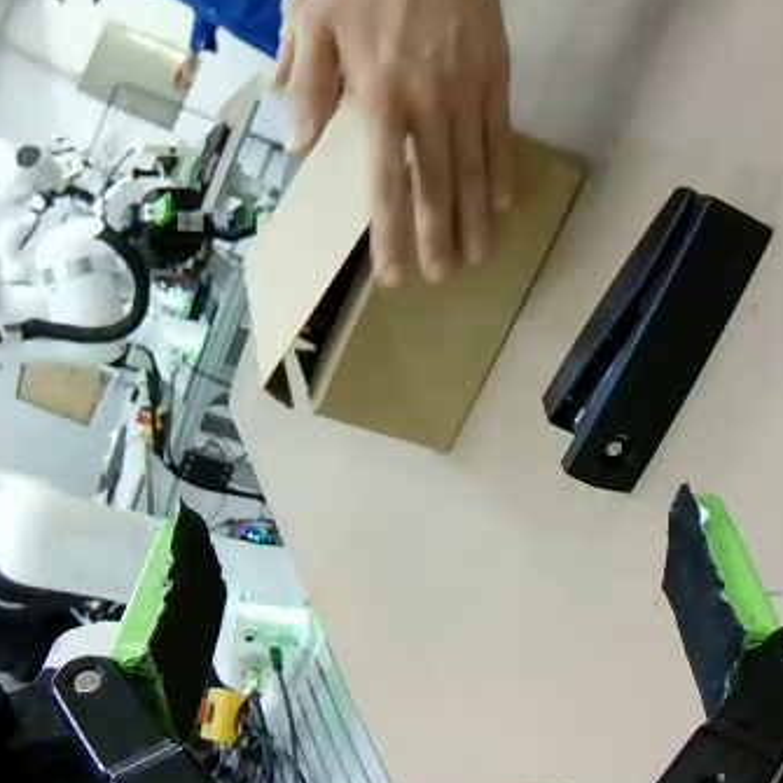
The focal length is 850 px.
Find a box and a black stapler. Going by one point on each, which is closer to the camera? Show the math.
Box: pixel (391, 361), depth ≈ 45.2 cm
Black stapler: pixel (620, 389), depth ≈ 32.1 cm
Comparison: 32.1 < 45.2
Closer to the camera: black stapler
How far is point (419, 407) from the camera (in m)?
0.47
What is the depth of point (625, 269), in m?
0.34
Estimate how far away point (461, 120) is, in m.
0.40
